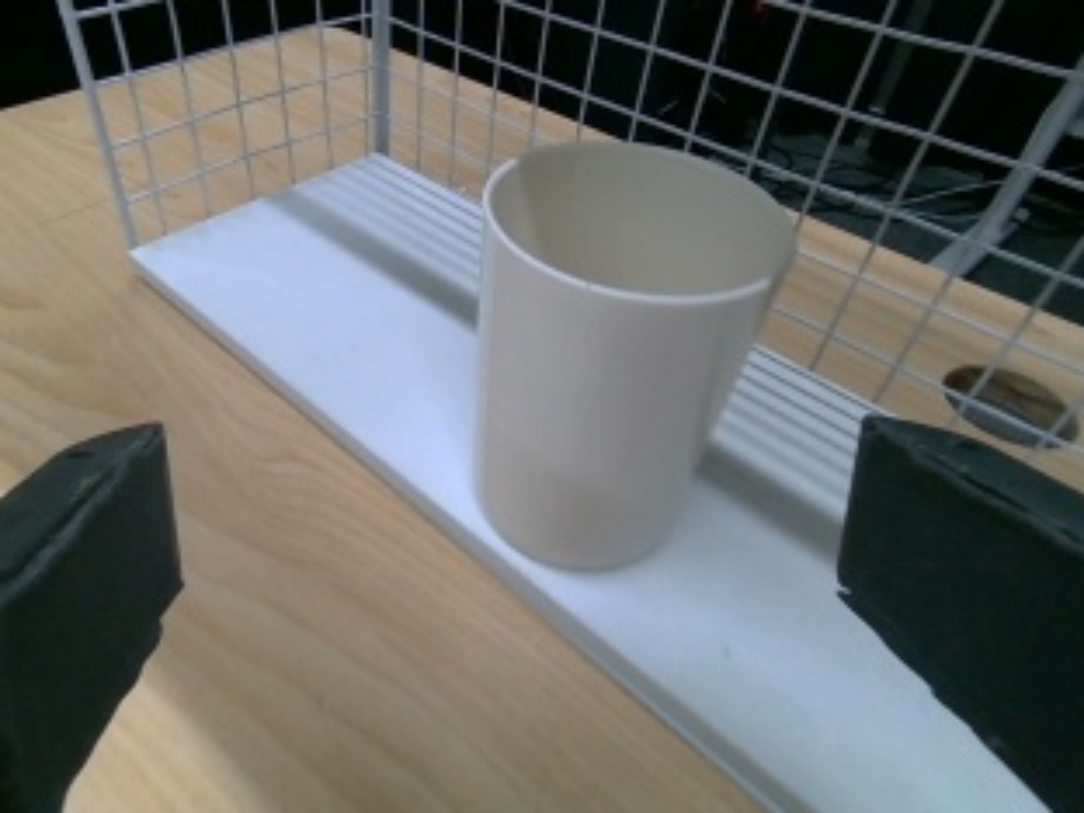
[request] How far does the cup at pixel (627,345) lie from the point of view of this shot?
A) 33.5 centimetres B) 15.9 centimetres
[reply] B
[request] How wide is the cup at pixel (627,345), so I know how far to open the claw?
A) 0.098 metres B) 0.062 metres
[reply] B
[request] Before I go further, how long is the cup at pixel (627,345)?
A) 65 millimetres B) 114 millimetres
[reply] B
